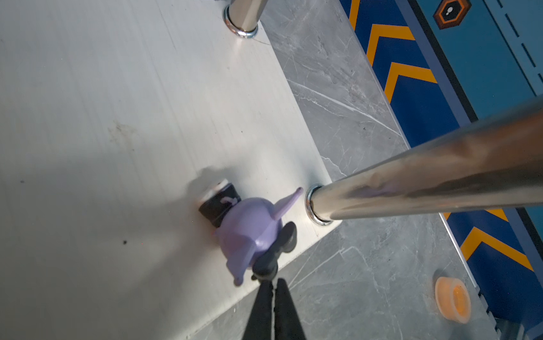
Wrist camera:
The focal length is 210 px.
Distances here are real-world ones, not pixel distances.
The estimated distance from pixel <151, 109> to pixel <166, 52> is 4.2 centimetres.
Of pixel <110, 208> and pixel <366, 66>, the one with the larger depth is pixel <366, 66>.
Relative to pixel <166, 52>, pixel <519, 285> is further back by 22.6 centimetres.
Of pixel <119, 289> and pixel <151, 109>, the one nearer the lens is pixel <119, 289>.
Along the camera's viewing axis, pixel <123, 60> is 13.3 centimetres out.
